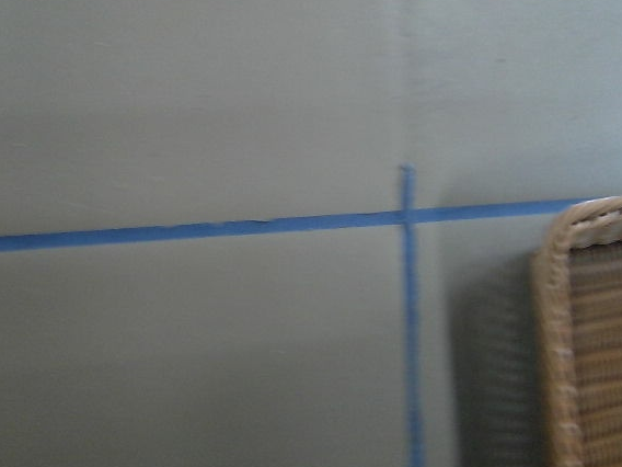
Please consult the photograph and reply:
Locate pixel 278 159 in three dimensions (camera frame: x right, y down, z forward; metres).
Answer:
(-0.022, -0.051, 0.350)

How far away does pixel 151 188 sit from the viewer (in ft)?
1.105

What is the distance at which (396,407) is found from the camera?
0.358 meters

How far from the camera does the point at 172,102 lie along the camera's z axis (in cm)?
33.9

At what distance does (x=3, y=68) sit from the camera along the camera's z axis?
0.323 meters

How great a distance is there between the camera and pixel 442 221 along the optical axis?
0.365 m

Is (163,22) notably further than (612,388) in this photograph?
No

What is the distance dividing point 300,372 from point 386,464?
0.294 feet

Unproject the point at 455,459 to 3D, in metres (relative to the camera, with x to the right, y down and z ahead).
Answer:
(0.102, 0.161, 0.362)

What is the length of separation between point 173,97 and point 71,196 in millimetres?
92

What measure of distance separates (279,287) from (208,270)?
49 mm

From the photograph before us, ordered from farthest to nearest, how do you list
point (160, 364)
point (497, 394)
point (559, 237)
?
point (497, 394) → point (160, 364) → point (559, 237)

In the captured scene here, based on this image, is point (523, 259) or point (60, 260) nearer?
point (60, 260)

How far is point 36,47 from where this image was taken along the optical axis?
0.326 m

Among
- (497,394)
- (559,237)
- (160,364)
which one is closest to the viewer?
(559,237)

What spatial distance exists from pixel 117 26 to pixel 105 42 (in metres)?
0.013

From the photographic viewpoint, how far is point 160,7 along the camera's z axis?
1.109ft

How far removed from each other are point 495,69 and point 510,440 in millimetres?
271

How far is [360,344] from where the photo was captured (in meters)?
0.356

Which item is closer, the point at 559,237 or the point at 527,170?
the point at 559,237

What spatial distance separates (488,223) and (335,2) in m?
0.191

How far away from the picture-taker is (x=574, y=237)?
12.32 inches

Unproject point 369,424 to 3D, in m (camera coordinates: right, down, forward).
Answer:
(0.041, 0.134, 0.356)
